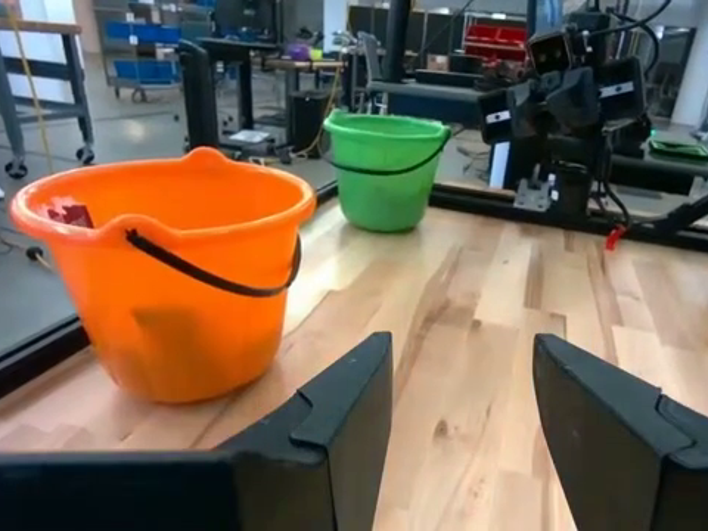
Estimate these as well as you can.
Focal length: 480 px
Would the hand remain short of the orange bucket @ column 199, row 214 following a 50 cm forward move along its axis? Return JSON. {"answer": false}
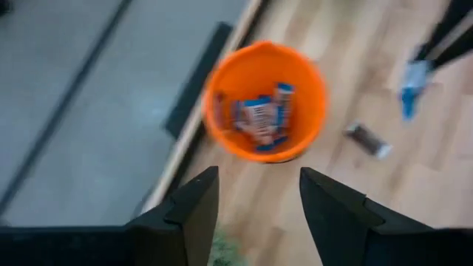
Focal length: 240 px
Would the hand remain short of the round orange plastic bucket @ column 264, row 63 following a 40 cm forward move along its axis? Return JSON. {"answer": false}
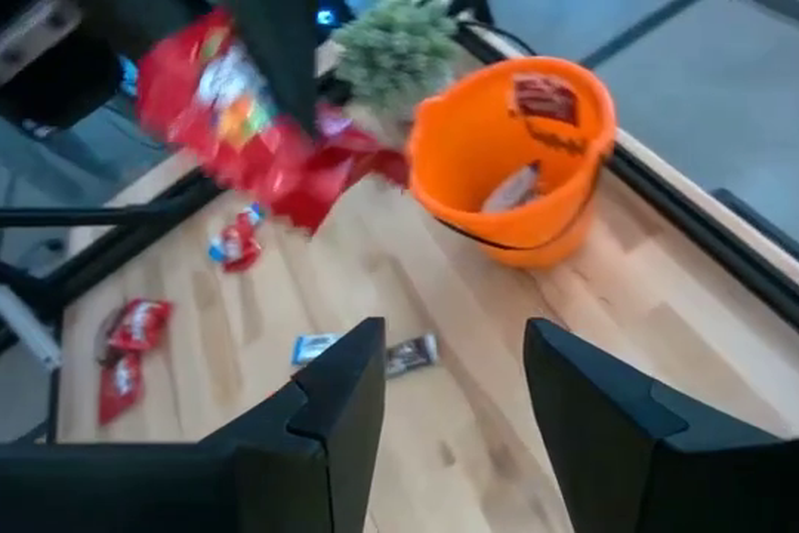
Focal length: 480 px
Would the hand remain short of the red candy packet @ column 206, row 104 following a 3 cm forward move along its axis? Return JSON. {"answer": false}
